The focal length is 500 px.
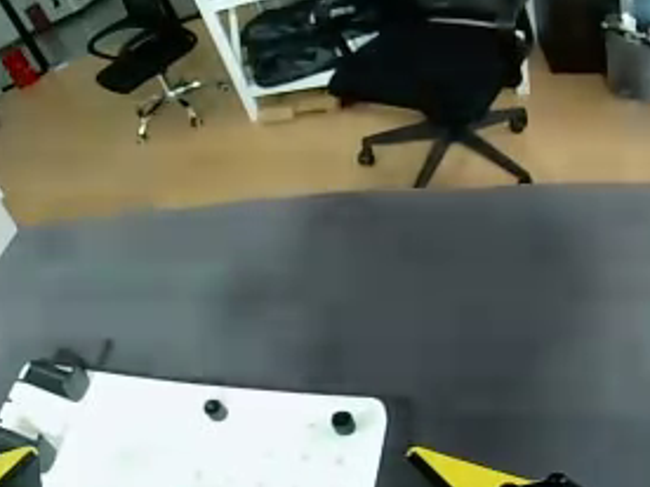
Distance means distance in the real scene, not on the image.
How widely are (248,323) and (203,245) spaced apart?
0.106m

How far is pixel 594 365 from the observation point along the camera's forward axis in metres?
0.256

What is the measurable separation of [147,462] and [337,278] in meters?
0.179

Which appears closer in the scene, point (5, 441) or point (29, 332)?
point (5, 441)

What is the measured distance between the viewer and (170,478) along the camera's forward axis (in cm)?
26.2

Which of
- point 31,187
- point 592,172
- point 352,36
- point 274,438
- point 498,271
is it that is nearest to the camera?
point 274,438

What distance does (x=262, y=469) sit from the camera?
25.7 cm

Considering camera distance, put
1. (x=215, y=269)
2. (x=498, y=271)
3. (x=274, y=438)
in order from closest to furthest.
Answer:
(x=274, y=438)
(x=498, y=271)
(x=215, y=269)

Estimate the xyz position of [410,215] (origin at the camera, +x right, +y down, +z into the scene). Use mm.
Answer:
(66, -22, 380)

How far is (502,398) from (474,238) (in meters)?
0.125

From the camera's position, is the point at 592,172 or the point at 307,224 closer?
the point at 307,224

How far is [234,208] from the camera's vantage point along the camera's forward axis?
446 mm

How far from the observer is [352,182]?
163.1cm

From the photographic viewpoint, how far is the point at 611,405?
23.5 centimetres

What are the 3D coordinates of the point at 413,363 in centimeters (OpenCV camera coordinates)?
(5.4, 7.0, 28.9)

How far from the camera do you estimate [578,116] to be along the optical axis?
1599 mm

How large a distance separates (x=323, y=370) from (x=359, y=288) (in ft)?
0.220

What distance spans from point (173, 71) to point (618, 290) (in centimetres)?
297.6

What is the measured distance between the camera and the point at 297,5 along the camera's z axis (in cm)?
190.8

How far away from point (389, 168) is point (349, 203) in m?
1.261

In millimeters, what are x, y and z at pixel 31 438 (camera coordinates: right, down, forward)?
(-200, 136, 283)

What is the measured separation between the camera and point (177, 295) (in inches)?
15.03

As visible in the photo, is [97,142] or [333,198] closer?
[333,198]
